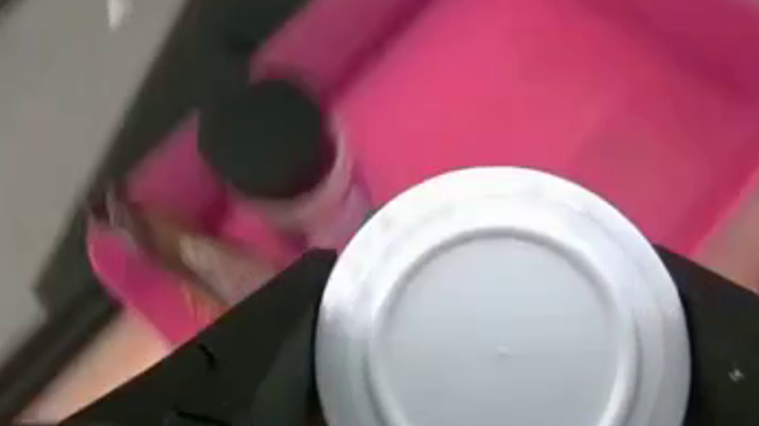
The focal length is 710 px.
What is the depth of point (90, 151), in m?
1.308
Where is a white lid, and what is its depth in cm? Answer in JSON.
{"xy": [501, 348], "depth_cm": 7.8}
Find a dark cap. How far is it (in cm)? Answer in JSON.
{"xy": [263, 127], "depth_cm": 23.4}
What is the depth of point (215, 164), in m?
0.231
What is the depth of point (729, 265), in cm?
30.9
